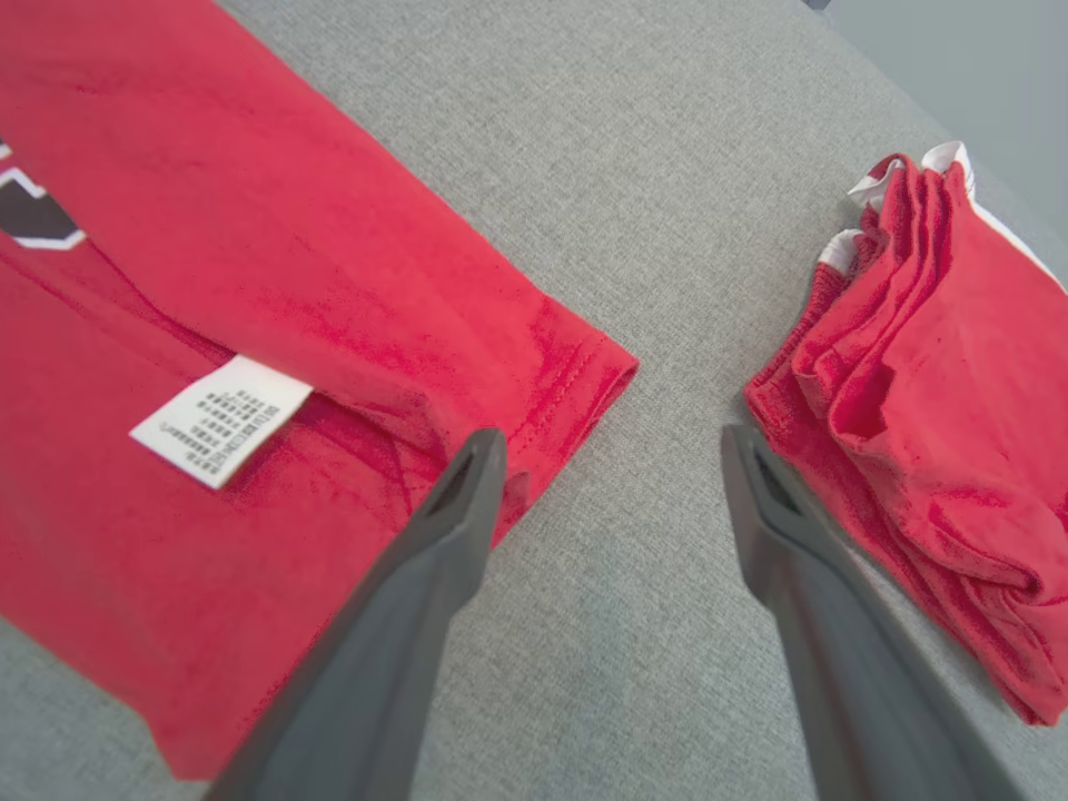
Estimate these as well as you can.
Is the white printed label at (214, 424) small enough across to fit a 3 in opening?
yes
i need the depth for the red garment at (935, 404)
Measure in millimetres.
Close to 174 mm.
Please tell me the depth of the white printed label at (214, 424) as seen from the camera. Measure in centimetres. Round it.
I'd estimate 13 cm.
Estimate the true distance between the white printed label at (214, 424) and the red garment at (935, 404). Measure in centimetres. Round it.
Just about 20 cm.
